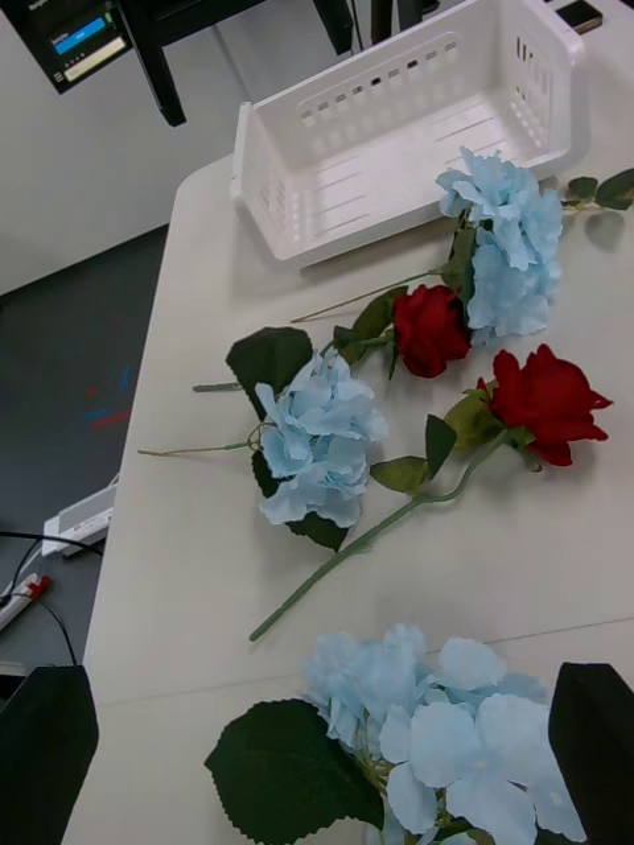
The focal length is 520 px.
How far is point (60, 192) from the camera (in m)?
2.377
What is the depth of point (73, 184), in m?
2.353
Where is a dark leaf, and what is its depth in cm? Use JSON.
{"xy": [276, 359], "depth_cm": 45.9}
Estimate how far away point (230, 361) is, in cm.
44.3
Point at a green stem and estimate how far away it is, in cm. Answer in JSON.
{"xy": [501, 439], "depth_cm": 38.5}
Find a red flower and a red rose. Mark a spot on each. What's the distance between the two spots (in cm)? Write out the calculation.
Red flower: pixel (555, 403), depth ≈ 33.9 cm
Red rose: pixel (428, 330), depth ≈ 43.2 cm
Gap in the image plane ≈ 9.0 cm
Depth gap = 43.2 - 33.9 = 9.3 cm
Total distance = √(gap in the image plane² + depth gap²) = √(9.0² + 9.3²) = 12.9 cm
